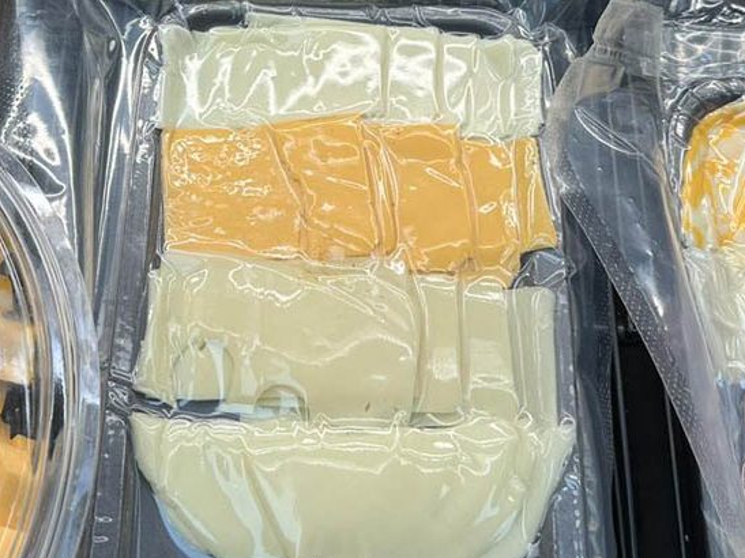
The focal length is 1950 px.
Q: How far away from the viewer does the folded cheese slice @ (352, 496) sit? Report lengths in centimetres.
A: That's 53.6 centimeters.
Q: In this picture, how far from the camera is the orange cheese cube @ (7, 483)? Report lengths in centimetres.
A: The depth is 51.4 centimeters.
